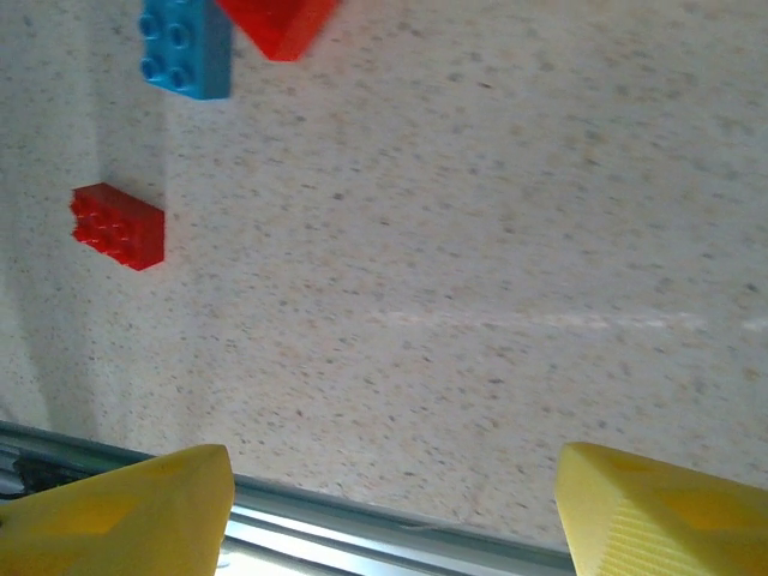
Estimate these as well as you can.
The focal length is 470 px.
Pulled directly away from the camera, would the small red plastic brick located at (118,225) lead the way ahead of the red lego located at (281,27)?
yes

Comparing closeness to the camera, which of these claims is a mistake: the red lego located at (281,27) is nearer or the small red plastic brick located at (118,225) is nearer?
the small red plastic brick is nearer

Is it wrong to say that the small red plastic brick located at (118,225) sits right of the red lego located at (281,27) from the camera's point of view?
yes

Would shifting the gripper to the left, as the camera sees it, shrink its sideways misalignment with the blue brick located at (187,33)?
yes

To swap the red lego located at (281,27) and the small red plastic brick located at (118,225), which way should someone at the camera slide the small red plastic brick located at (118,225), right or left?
right

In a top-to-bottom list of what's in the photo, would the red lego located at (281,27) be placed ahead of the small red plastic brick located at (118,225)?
yes

